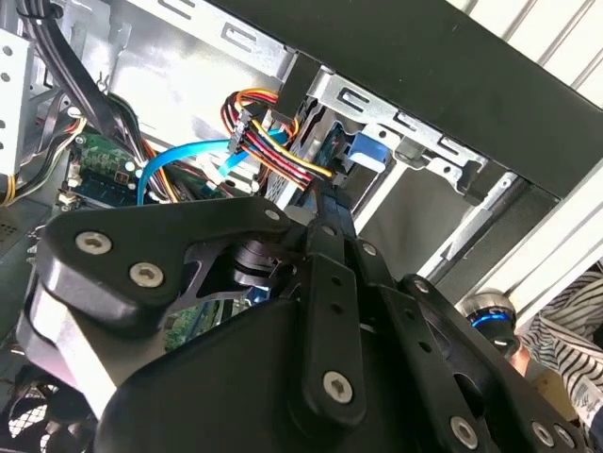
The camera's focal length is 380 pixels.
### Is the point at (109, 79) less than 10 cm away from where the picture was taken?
no

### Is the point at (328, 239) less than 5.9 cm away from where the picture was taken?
no

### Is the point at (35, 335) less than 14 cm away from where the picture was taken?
yes

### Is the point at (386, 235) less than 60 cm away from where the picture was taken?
yes

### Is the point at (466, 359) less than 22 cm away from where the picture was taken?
yes

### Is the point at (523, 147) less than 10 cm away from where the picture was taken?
no

